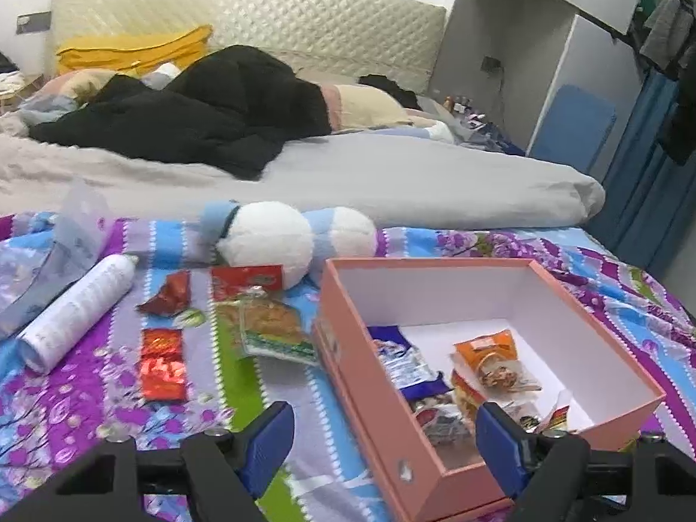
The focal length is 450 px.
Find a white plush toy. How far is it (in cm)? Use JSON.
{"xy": [262, 232], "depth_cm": 60.0}
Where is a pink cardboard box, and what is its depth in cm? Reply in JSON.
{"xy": [441, 302], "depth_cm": 65.4}
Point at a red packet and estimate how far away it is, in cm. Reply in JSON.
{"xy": [162, 348], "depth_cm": 48.3}
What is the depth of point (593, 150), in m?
1.764
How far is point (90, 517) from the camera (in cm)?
5.7
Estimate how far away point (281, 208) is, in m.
0.629
